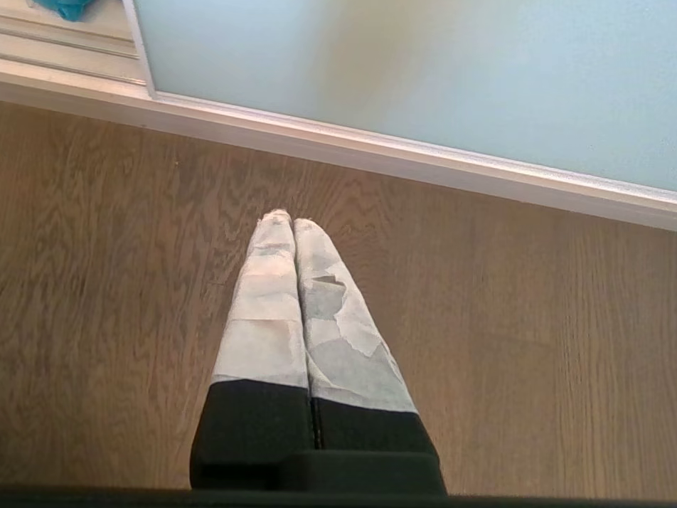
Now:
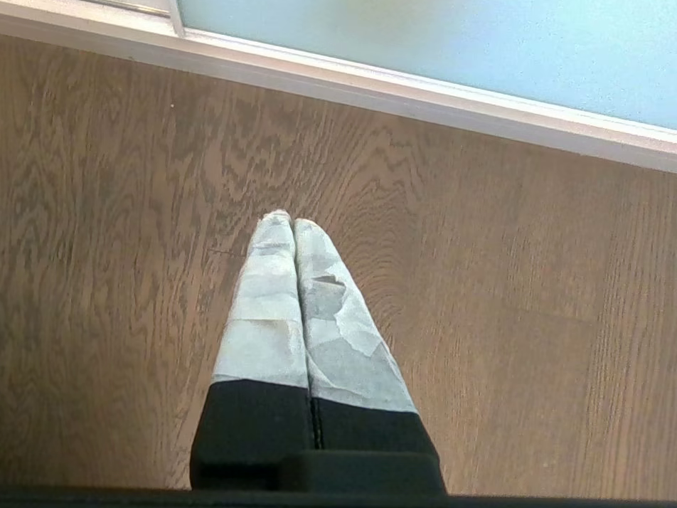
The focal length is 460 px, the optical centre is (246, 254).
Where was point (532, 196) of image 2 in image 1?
[484, 236]
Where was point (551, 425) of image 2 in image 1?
[530, 445]
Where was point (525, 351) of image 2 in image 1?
[497, 373]
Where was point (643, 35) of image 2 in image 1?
[535, 91]
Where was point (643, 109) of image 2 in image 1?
[556, 156]
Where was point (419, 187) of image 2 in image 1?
[388, 229]
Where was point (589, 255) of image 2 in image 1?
[540, 286]
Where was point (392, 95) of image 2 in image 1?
[358, 152]
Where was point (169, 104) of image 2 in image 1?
[174, 162]
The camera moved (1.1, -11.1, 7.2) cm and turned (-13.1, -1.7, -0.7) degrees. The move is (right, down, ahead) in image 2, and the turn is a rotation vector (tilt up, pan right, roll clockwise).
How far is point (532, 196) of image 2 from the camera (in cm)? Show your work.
Match in image 1: (484, 236)
Lens distortion: small
Without the rotation = (484, 236) rotated by (13.1, 1.7, 0.7) degrees = (511, 130)
Disparity in y = 130 − 196 = -66 px
Pixels from centre = 130 − 254 = -124 px
Depth = (focal length × move down − pixels from centre × move ahead) ÷ disparity = (460 × (-11.1) − (-124) × 7.2) ÷ (-66) = (-5106 − (-892.8)) ÷ (-66) = -4213.2 ÷ (-66) = 63.8 cm
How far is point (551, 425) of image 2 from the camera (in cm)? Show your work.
Match in image 1: (530, 445)
Lens distortion: small
Without the rotation = (530, 445) rotated by (13.1, 1.7, 0.7) degrees = (528, 336)
Disparity in y = 336 − 425 = -89 px
Pixels from centre = 336 − 254 = 82 px
Depth = (focal length × move down − pixels from centre × move ahead) ÷ disparity = (460 × (-11.1) − 82 × 7.2) ÷ (-89) = (-5106 − 590.4) ÷ (-89) = -5696.4 ÷ (-89) = 64.0 cm
